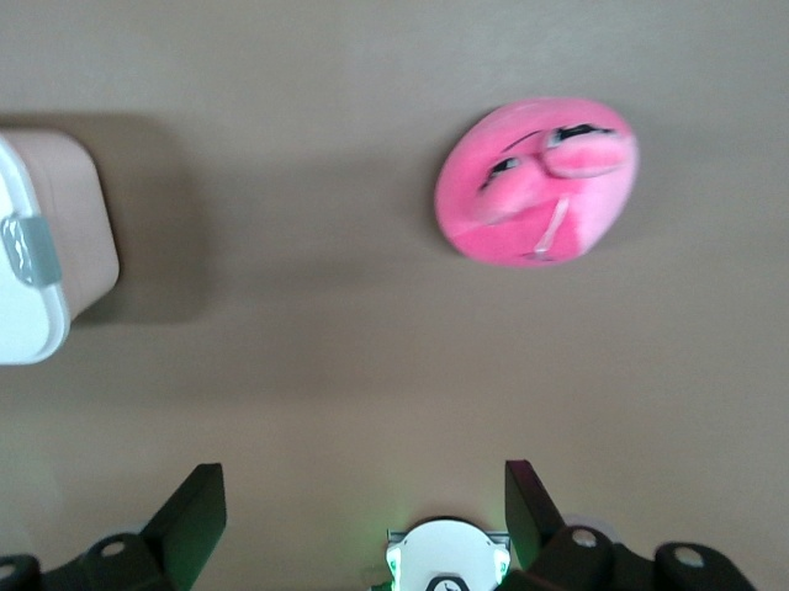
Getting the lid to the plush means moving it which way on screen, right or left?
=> Right
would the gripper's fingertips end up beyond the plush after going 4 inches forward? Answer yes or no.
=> No
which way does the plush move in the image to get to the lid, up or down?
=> Down
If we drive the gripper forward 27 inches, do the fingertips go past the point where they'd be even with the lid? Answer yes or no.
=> Yes
